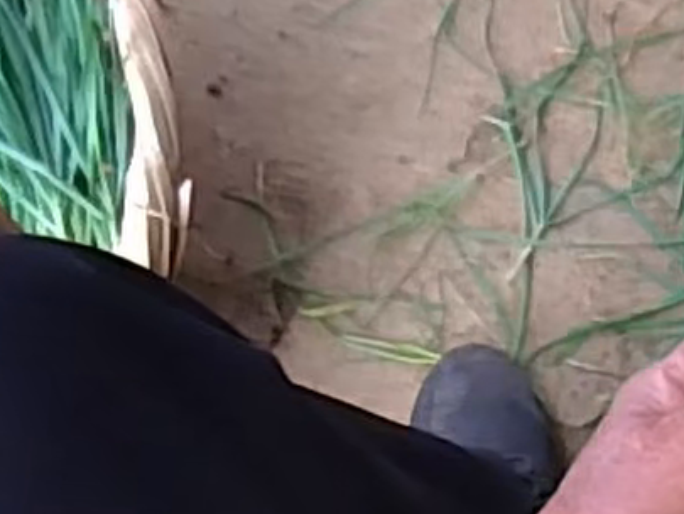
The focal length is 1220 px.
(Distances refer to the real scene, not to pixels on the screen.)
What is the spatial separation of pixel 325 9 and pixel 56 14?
0.668 ft

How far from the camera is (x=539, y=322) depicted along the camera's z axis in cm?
79.5

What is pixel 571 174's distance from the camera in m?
0.83

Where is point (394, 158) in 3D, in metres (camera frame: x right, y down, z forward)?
(0.038, -0.067, 0.852)

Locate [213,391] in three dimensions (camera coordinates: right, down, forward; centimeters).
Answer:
(-4.0, 4.3, 39.9)

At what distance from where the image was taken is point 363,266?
830 millimetres

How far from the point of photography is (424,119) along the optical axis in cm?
85.6

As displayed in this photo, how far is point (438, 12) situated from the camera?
0.88 meters

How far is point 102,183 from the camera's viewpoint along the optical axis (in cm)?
74.2

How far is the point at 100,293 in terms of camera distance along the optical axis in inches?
15.37

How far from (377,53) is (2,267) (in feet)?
1.72

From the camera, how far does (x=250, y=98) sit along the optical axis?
0.89m

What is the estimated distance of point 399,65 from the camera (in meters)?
0.87

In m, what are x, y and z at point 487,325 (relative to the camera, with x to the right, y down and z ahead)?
(0.098, 0.046, 0.805)

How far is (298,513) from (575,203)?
46.6 cm
